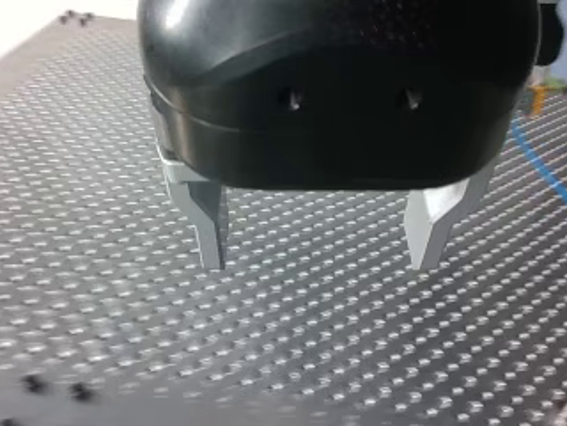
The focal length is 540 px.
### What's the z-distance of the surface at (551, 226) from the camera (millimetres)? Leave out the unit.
527

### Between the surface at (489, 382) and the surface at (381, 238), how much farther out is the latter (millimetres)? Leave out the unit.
116

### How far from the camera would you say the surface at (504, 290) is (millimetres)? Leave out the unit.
443

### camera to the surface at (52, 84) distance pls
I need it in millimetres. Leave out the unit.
659

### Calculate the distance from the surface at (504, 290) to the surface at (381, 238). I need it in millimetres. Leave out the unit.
109

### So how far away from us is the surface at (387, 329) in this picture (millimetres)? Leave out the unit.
395

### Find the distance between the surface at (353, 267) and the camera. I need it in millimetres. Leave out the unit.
449

